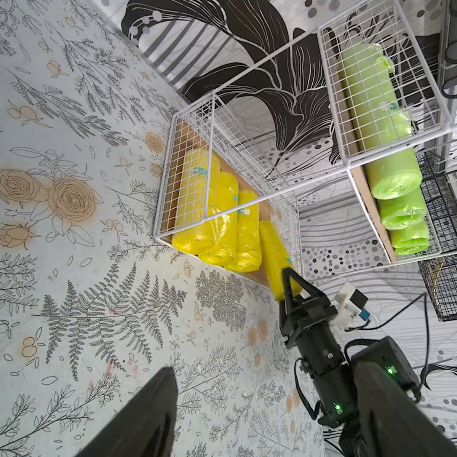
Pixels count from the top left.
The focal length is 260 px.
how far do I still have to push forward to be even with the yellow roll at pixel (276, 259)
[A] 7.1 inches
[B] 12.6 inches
B

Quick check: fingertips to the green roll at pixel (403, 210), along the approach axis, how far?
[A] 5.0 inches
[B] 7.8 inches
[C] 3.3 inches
B

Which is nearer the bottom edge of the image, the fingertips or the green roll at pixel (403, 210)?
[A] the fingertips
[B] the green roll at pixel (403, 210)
A

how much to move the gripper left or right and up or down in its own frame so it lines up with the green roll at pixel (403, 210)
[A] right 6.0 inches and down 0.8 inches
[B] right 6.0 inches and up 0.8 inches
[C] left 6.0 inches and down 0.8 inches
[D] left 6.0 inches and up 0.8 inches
A

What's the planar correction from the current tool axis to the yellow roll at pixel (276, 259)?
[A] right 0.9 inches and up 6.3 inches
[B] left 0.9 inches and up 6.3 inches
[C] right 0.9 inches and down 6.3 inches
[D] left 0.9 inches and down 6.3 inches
C

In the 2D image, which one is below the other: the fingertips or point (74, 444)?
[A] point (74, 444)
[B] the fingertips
A

